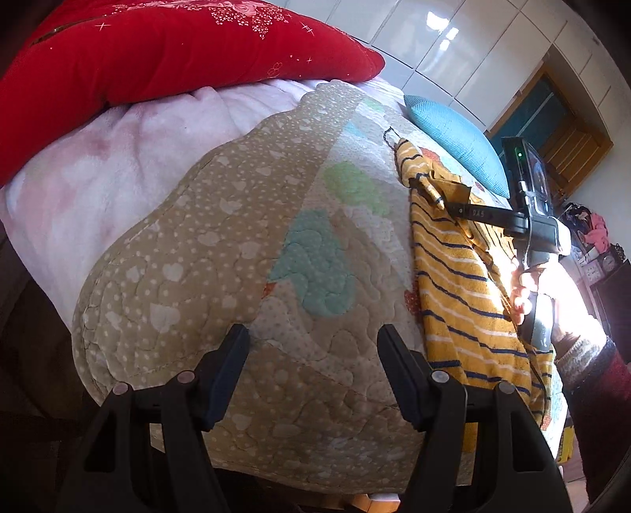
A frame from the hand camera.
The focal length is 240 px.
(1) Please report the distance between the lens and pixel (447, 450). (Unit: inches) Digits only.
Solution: 1.6
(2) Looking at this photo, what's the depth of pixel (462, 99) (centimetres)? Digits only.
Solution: 143.5
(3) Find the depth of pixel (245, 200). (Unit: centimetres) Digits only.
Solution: 17.4
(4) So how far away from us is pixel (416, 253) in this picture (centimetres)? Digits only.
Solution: 22.6
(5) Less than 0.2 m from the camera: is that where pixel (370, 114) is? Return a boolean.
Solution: False
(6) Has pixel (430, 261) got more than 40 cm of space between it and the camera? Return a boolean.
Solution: False
